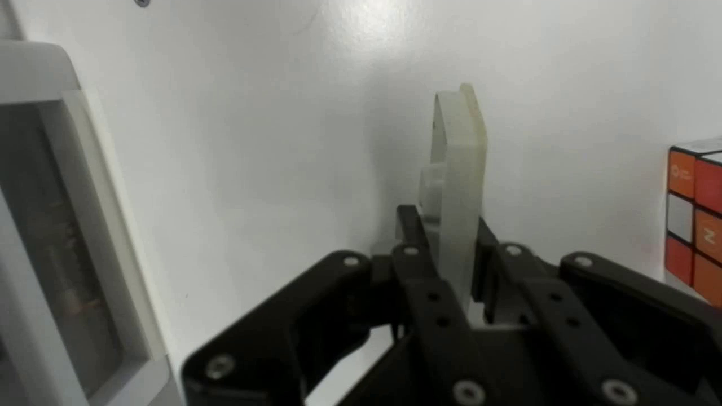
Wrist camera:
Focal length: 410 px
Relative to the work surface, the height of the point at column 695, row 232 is 2.1 centimetres.
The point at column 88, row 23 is 0.0 centimetres above the work surface.
